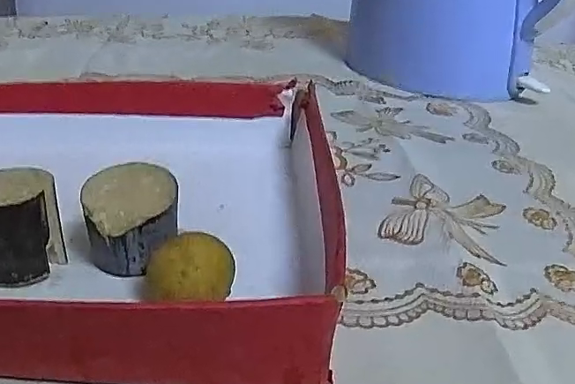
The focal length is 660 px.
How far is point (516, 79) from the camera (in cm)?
45.0
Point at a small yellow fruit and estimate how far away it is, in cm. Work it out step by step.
Location: (190, 266)
Edge pixels: (147, 266), (235, 266)
Size in the image = 235 − 147 = 88 px
True size ≈ 2.8 cm
Distance = focal length × true size / size in the image = 660 × 2.8 / 88 = 21.0 cm
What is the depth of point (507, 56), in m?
0.44
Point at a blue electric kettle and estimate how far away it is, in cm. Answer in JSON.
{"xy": [449, 11], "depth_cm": 42.7}
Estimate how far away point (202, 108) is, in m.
0.34
